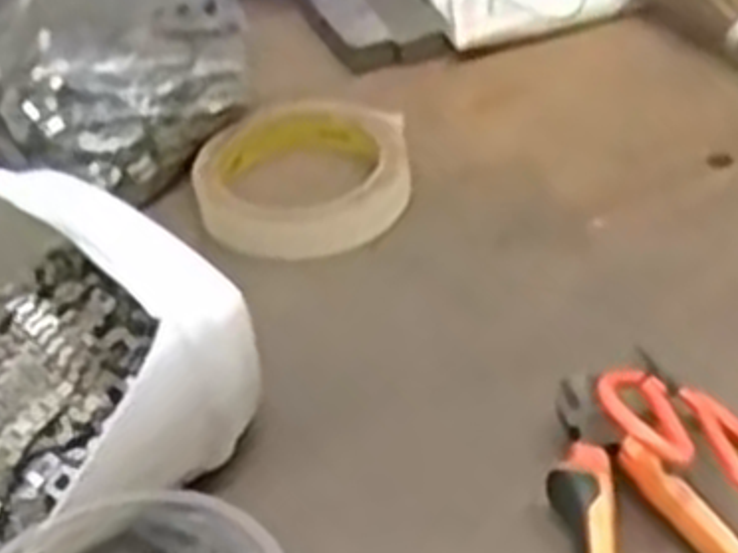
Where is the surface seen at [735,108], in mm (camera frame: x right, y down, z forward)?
(180, -83, 741)

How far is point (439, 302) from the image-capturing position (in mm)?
664

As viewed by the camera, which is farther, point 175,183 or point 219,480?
point 175,183

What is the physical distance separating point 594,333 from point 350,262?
117mm

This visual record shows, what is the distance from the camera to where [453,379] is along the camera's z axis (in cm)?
63.2

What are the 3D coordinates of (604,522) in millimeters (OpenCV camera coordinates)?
(83, 87, 532)

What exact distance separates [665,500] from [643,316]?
12.6 cm

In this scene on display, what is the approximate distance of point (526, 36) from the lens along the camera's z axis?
79.8 centimetres

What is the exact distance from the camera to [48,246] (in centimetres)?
64.4

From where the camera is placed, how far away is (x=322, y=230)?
69.6cm

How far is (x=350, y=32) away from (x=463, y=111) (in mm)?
85

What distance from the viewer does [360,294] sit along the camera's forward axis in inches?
26.50

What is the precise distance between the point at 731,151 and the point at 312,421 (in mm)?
248

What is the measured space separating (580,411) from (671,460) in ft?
0.19

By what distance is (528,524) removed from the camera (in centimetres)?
57.7

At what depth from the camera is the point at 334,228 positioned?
0.70m

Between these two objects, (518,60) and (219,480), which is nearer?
(219,480)

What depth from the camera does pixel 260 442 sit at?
0.60 m

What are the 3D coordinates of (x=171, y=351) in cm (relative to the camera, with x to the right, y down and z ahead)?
(-6.8, 2.6, 53.9)

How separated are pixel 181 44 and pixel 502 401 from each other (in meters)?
0.23
